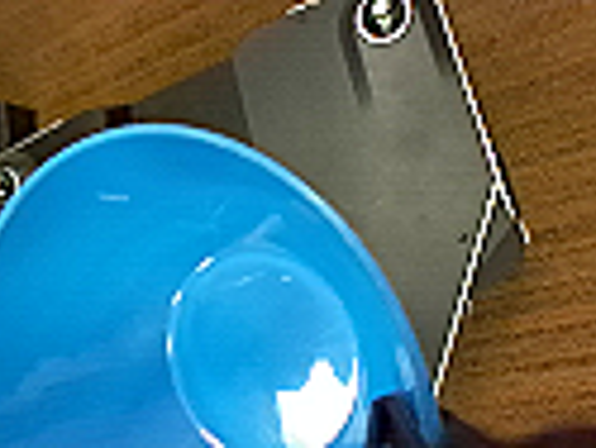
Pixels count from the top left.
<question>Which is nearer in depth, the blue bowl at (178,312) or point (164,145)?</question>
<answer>Point (164,145).</answer>
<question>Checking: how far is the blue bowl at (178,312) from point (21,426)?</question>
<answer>68mm.</answer>
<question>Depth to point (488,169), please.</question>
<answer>369mm.</answer>
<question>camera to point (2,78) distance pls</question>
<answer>1016mm.</answer>
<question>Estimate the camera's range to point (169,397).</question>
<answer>194mm.</answer>
